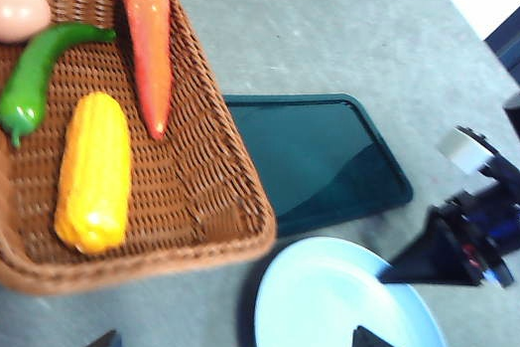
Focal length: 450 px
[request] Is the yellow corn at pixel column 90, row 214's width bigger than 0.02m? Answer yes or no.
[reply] yes
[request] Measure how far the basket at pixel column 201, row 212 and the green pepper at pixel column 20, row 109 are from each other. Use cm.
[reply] roughly 15.1cm
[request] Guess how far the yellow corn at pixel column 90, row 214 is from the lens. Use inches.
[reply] roughly 11.2in
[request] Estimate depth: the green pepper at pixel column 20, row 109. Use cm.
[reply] roughly 31.7cm
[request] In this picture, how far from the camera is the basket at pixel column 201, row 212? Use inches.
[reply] roughly 14.7in
